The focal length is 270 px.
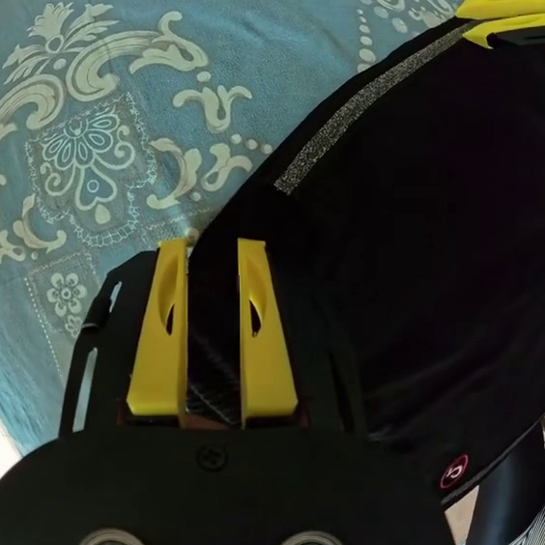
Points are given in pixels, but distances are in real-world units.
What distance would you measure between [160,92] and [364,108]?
17.7 centimetres

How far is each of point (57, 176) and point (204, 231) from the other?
15.2cm

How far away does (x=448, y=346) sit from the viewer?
0.240 meters

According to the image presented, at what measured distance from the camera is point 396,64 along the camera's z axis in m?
0.200

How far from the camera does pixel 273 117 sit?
0.209 m

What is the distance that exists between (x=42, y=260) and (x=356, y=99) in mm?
315

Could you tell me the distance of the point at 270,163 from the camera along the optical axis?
0.205 m

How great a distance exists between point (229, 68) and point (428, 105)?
0.620 feet

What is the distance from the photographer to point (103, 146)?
189 mm

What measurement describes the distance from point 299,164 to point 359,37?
0.177 meters

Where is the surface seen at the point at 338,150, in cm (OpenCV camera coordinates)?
(5.5, -9.4, 19.9)

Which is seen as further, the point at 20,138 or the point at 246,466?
the point at 20,138

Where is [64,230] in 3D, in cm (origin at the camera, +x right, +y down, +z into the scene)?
(-18.4, -3.6, 19.1)

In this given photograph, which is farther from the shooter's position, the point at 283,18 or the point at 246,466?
the point at 283,18

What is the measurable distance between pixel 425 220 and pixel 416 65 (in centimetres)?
15.4

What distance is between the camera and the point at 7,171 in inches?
6.68

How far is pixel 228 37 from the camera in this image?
0.193 m

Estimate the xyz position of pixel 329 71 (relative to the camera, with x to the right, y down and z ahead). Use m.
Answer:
(0.063, -0.184, 0.211)

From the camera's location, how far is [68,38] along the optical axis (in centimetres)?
16.1

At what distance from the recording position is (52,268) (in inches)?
7.58
